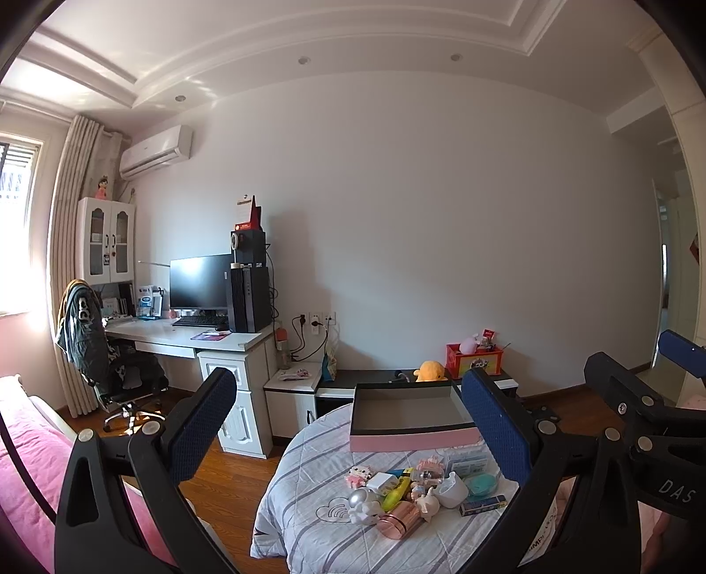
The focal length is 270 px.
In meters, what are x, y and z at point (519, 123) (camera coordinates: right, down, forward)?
(1.354, -1.308, 1.505)

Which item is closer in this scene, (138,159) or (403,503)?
(403,503)

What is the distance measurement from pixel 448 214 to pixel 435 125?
2.204 ft

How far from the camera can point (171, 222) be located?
1.828 meters

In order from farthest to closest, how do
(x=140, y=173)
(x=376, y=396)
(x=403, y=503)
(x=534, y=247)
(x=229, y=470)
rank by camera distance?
(x=140, y=173)
(x=534, y=247)
(x=229, y=470)
(x=376, y=396)
(x=403, y=503)

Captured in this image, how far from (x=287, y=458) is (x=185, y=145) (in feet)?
7.557

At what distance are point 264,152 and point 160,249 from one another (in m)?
1.165

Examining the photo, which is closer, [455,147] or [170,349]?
[170,349]

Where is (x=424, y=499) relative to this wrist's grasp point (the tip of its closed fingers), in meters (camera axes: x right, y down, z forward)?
(0.119, 0.283, 0.181)

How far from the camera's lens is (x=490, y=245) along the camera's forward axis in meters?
1.621

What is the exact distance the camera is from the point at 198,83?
1406 mm

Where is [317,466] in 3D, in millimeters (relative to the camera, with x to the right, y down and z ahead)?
(-56, 344, 450)

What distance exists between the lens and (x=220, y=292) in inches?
64.71

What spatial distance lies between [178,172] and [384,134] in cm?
167.3

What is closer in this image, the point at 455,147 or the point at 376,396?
the point at 376,396

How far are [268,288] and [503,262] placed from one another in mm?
1567

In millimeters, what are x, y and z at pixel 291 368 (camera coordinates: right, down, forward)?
(-356, 501, 1665)

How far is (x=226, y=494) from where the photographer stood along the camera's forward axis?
0.982 m

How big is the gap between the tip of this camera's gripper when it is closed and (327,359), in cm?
149.8

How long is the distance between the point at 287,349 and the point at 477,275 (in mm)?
1326

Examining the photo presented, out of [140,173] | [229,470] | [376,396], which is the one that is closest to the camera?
[376,396]

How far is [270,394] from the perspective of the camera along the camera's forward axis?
4.658 ft

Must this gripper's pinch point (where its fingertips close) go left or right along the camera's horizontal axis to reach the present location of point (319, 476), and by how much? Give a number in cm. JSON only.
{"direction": "left", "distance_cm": 5.0}

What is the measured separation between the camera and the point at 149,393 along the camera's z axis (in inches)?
54.79

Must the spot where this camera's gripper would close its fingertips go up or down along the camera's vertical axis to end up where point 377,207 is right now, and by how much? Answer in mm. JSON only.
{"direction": "up", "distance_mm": 563}

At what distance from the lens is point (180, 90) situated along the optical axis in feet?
4.636

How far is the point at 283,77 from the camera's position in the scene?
1.581 meters
